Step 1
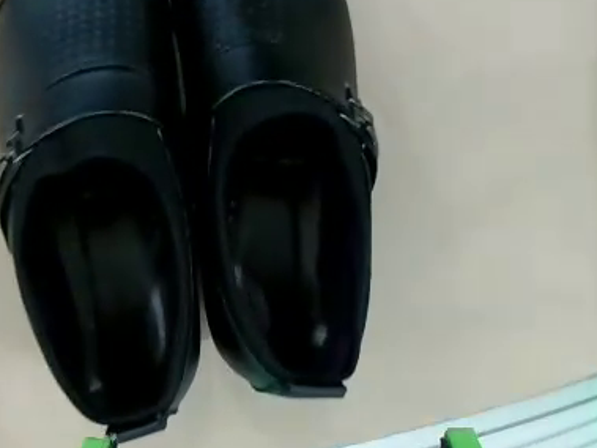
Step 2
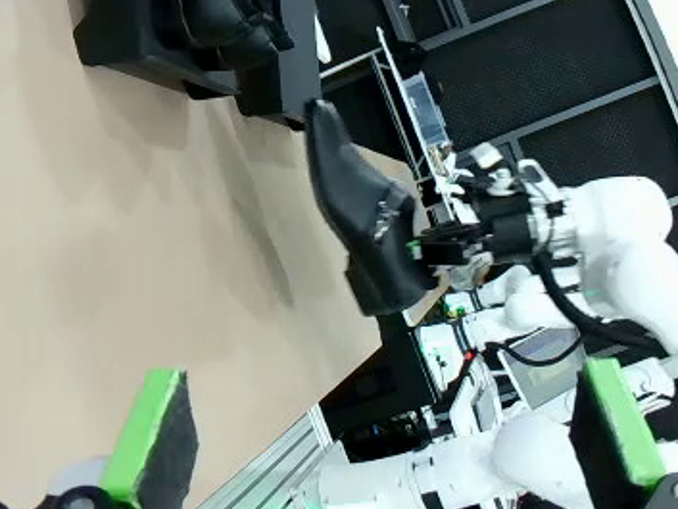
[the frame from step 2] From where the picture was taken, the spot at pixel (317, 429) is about 117.6 cm away.
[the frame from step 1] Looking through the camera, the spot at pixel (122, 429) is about 20.7 cm away.
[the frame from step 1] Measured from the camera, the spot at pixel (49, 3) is 21.0 cm away.
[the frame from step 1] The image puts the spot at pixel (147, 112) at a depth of 19.2 cm.
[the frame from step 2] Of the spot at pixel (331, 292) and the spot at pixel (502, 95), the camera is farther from the spot at pixel (502, 95).
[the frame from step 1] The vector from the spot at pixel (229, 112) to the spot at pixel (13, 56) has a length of 10.1 cm.
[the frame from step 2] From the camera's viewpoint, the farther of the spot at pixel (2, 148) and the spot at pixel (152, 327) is the spot at pixel (152, 327).
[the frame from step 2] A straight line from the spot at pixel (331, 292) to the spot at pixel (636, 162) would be 411.0 cm long.
